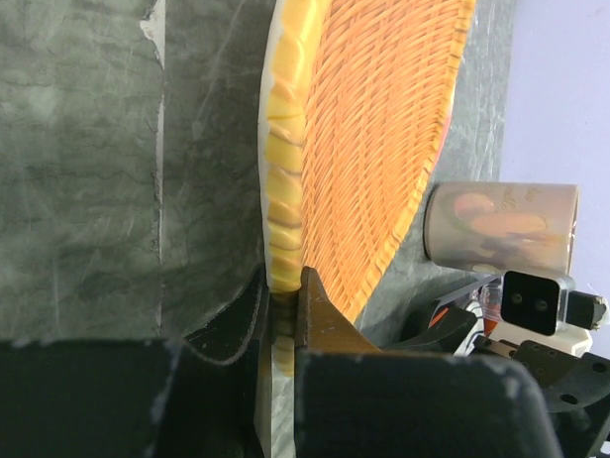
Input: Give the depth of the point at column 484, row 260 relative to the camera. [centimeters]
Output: 33.4 cm
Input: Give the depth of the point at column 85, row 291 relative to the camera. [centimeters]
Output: 12.6 cm
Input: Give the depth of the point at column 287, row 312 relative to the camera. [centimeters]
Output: 9.6 cm
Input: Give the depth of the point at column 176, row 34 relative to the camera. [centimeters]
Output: 14.3 cm
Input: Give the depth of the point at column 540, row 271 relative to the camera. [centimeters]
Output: 29.3 cm
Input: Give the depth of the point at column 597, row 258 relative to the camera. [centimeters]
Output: 57.6 cm
